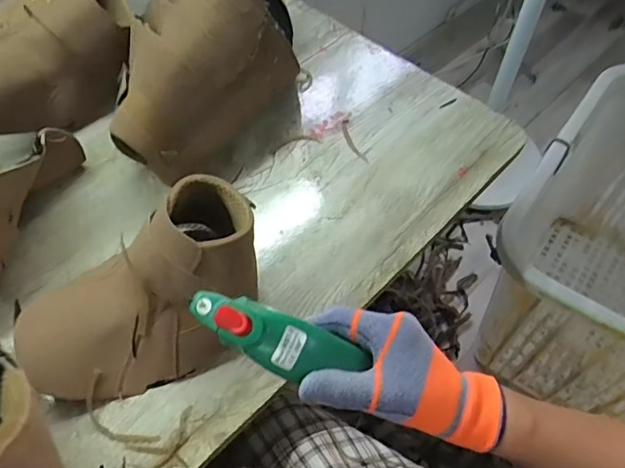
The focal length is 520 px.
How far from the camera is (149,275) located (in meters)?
0.460

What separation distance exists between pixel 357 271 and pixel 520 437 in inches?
10.40

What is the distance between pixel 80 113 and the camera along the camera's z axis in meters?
0.693

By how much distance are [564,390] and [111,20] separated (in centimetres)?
98.0

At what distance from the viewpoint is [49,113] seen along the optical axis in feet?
2.177

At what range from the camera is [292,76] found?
0.711 m

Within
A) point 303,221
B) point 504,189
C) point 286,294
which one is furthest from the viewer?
point 504,189

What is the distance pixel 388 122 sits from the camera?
0.723m

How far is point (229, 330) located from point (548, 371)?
0.849 meters

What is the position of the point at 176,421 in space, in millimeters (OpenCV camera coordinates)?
(-125, 173, 477)

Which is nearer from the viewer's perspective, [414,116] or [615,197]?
[414,116]

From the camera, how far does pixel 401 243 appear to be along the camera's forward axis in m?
0.601

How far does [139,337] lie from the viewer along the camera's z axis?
490mm

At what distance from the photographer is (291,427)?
53.1 cm

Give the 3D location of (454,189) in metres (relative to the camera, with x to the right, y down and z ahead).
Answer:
(0.178, -0.057, 0.647)

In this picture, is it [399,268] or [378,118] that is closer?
[399,268]

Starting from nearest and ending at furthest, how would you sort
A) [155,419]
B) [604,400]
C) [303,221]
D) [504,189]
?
[155,419] < [303,221] < [604,400] < [504,189]

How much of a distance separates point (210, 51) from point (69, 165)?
0.733ft

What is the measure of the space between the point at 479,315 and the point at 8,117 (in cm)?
91.9

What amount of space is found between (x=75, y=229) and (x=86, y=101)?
0.642 ft

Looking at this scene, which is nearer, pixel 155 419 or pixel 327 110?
pixel 155 419

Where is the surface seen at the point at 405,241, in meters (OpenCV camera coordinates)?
(0.109, 0.009, 0.603)

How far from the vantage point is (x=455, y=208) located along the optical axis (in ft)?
2.048
